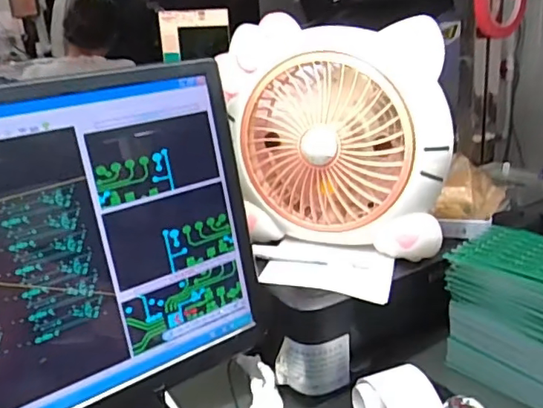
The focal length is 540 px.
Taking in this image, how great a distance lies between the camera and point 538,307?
0.500 m

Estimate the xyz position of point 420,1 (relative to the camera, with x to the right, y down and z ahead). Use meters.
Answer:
(0.570, -0.771, 2.027)

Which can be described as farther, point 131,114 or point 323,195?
point 323,195

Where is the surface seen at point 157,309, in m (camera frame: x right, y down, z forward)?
(-0.105, 0.097, 0.505)

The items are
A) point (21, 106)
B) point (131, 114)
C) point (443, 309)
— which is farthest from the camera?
point (443, 309)

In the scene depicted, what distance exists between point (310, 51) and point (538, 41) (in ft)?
4.431

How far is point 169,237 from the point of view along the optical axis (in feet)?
1.660

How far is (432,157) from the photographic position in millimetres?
542

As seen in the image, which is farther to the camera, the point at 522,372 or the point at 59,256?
the point at 522,372

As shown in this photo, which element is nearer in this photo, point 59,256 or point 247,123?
point 59,256

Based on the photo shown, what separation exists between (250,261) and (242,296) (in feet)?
0.117

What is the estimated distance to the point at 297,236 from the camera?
2.123ft

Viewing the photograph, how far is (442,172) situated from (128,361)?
14.00 inches

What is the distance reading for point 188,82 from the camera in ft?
1.645

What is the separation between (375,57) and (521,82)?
137.0 centimetres

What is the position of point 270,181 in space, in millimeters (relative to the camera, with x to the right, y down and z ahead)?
(-1, -26, 626)

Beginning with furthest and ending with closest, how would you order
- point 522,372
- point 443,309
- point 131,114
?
1. point 443,309
2. point 522,372
3. point 131,114

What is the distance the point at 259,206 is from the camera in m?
0.630

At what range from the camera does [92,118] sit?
0.456m

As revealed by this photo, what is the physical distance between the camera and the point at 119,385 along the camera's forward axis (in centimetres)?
48.5

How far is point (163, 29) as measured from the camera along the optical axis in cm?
252.7

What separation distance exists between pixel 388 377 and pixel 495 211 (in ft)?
0.768

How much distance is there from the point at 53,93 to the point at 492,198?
0.498 m
